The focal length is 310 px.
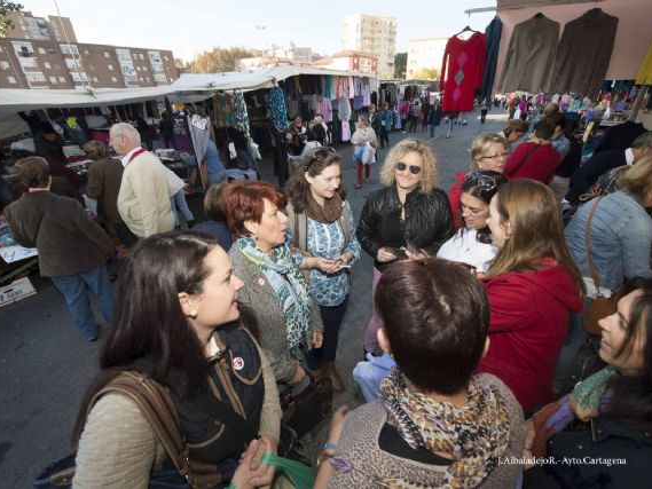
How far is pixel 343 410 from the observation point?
133 centimetres

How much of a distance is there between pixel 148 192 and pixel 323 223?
266 cm

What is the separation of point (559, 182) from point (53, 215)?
24.0 ft

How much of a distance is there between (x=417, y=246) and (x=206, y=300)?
189cm

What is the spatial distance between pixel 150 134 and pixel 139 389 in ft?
48.3

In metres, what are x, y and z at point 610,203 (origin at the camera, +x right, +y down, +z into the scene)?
(2.10, -0.30, 2.18)

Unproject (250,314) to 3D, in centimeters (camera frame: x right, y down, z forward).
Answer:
(-43, 40, 176)

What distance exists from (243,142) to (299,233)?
7093 mm

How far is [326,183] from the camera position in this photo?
8.10 ft

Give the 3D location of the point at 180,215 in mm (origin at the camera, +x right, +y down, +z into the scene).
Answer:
(-3183, -631, 6842)

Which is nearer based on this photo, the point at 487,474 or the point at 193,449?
the point at 487,474

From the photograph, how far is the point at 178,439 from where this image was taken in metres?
1.12

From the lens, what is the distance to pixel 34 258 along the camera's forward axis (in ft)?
16.5

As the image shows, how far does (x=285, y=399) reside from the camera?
2.09 metres

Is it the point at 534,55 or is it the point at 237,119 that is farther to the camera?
the point at 237,119

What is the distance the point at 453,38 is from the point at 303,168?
3157 millimetres

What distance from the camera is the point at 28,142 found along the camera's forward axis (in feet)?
28.0

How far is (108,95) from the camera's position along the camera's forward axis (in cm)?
744

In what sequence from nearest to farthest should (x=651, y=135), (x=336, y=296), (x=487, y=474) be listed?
1. (x=487, y=474)
2. (x=336, y=296)
3. (x=651, y=135)

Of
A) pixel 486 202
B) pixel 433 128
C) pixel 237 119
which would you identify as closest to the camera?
pixel 486 202

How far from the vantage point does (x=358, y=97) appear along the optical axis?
1432cm

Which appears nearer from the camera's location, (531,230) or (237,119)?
(531,230)

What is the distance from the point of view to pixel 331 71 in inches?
442
